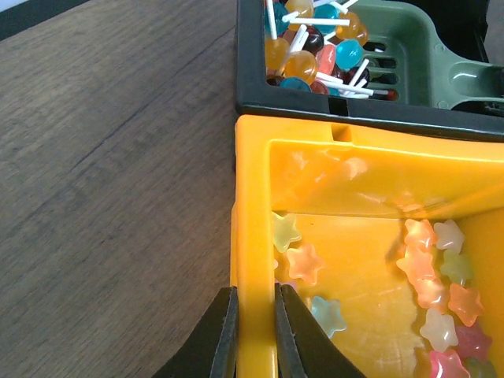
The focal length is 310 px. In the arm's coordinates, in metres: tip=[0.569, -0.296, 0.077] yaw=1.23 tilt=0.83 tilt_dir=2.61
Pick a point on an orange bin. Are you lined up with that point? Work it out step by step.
Orange bin: at (253, 205)
Going straight down, the gripper lands at: (257, 304)
Offset right in the image ≈ -0.003 m
Offset up in the image ≈ 0.027 m
Image right, in the arm's axes = (cos(yaw), sin(yaw)) = (cos(1.23), sin(1.23)) = (0.334, 0.942)
Image up, in the arm's axes = (-sin(yaw), cos(yaw)) = (-0.942, 0.334)
Move = offset right × image right + offset up × image up = -0.003 × (0.334, 0.942) + 0.027 × (-0.942, 0.334) = (-0.026, 0.006) m
New position = tip + move = (0.569, -0.296) + (-0.026, 0.006) = (0.543, -0.290) m
Distance to move = √((-0.026)² + 0.006²) = 0.027 m
Lined up (within 0.02 m)? 0.027 ≥ 0.02, so no
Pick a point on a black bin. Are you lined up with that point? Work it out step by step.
Black bin: at (354, 113)
Going straight down, the gripper lands at: (257, 304)
Offset right in the image ≈ 0.031 m
Offset up in the image ≈ 0.062 m
Image right, in the arm's axes = (cos(yaw), sin(yaw)) = (cos(1.23), sin(1.23)) = (0.334, 0.942)
Image up, in the arm's axes = (-sin(yaw), cos(yaw)) = (-0.942, 0.334)
Move = offset right × image right + offset up × image up = 0.031 × (0.334, 0.942) + 0.062 × (-0.942, 0.334) = (-0.048, 0.050) m
New position = tip + move = (0.569, -0.296) + (-0.048, 0.050) = (0.521, -0.246) m
Distance to move = √((-0.048)² + 0.050²) = 0.069 m
Lined up (within 0.02 m)? 0.069 ≥ 0.02, so no
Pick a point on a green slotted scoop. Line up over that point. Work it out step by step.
Green slotted scoop: at (409, 59)
Going straight down, the gripper lands at: (257, 304)
Offset right in the image ≈ 0.094 m
Offset up in the image ≈ 0.132 m
Image right, in the arm's axes = (cos(yaw), sin(yaw)) = (cos(1.23), sin(1.23)) = (0.334, 0.942)
Image up, in the arm's axes = (-sin(yaw), cos(yaw)) = (-0.942, 0.334)
Move = offset right × image right + offset up × image up = 0.094 × (0.334, 0.942) + 0.132 × (-0.942, 0.334) = (-0.093, 0.133) m
New position = tip + move = (0.569, -0.296) + (-0.093, 0.133) = (0.476, -0.163) m
Distance to move = √((-0.093)² + 0.133²) = 0.162 m
Lined up before moving (within 0.02 m)? 0.162 ≥ 0.02, so no
